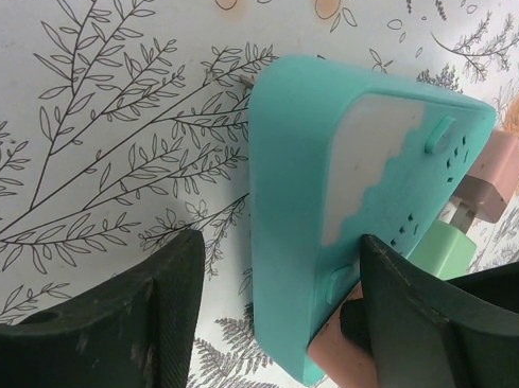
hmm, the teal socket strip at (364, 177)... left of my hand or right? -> Right.
